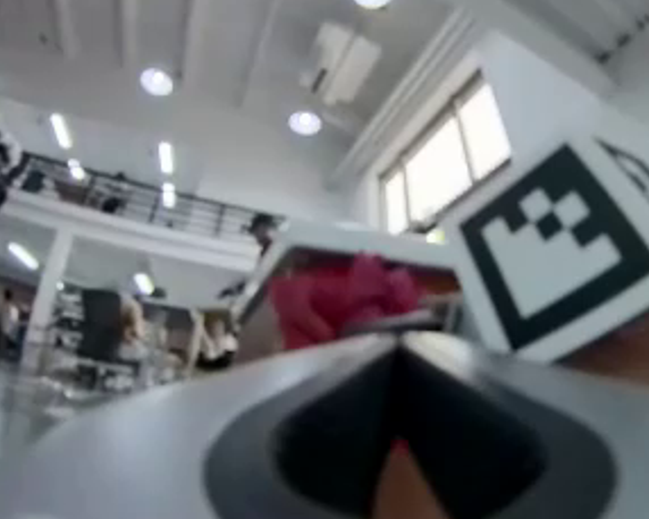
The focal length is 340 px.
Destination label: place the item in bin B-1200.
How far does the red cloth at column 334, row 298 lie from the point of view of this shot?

About 0.7 feet.

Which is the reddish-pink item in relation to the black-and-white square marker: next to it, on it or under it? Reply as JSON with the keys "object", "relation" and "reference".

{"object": "reddish-pink item", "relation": "next to", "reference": "black-and-white square marker"}

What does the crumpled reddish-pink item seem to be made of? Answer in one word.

Fabric

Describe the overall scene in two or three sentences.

The view looks up from a gripper into a large, bright indoor space with a white ceiling, round and long lights, and a window on the right. A crumpled reddish-pink item and a black-and-white square marker are close to the gripper. In the blurry background there is an upper level with a railing, and chairs and other furniture below it.

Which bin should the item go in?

Bin B-1200

